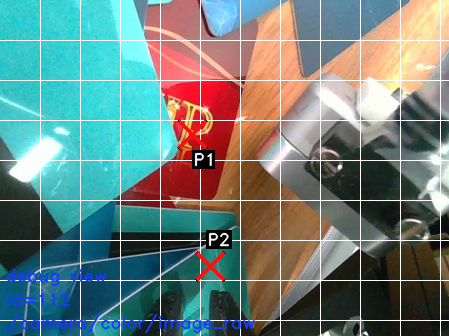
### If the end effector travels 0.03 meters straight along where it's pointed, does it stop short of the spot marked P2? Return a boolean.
False

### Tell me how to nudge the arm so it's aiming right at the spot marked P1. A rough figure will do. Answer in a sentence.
Lining the jaws up with the spot marked P1 requires a translation of 0.00 meters to the left and 0.05 meters up.

